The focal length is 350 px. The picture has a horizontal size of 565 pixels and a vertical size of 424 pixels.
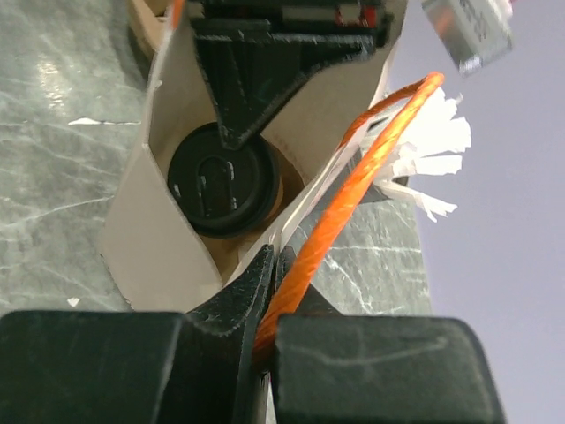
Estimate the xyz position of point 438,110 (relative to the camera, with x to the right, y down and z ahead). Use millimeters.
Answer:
(171, -114, 397)

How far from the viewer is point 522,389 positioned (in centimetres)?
62.8

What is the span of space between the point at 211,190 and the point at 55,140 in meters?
0.20

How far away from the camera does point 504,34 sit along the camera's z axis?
0.14 m

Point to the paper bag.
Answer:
(151, 256)

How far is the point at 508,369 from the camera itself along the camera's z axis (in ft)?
2.11

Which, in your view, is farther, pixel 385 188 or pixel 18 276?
pixel 385 188

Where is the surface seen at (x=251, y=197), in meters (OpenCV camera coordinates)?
(-0.027, -0.009, 0.245)

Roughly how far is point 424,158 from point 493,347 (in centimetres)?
49.3

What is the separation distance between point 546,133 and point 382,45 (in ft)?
1.73

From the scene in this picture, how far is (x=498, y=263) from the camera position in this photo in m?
0.64

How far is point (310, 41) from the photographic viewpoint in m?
0.17

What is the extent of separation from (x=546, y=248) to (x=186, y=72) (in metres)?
0.63

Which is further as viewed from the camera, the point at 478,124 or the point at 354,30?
the point at 478,124

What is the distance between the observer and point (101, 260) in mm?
345

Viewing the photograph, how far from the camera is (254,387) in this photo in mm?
70

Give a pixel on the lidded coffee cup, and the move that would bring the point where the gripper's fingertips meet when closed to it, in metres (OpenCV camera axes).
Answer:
(222, 181), offset (-0.043, -0.039, 0.100)

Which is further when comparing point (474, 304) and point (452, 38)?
point (474, 304)

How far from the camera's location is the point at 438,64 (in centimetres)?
66.4
